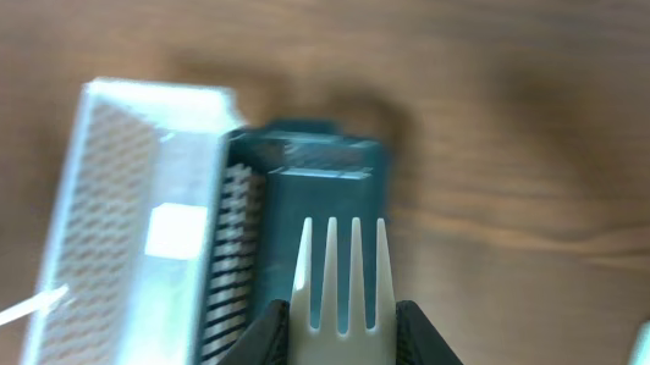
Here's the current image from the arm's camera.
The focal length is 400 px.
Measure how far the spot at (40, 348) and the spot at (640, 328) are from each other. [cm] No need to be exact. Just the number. 47
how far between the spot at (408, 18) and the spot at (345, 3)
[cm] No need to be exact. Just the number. 7
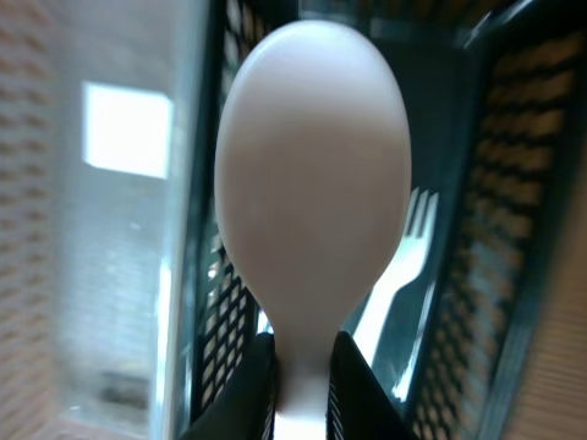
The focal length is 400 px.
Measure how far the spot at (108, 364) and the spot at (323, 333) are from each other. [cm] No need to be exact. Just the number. 24
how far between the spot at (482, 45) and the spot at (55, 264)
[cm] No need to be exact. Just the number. 27
